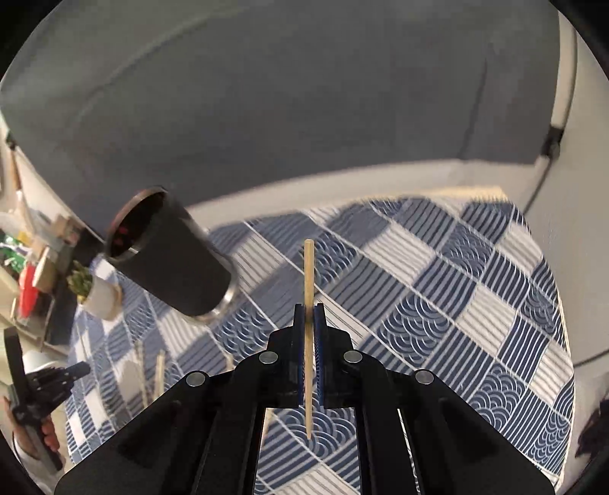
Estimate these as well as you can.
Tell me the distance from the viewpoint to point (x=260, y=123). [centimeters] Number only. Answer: 30.2
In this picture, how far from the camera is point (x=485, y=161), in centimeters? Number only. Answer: 33.4
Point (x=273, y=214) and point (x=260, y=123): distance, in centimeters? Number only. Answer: 14.8
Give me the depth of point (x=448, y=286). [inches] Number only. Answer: 9.8
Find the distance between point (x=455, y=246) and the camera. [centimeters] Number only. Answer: 27.5
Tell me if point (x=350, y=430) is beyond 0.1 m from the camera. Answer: yes
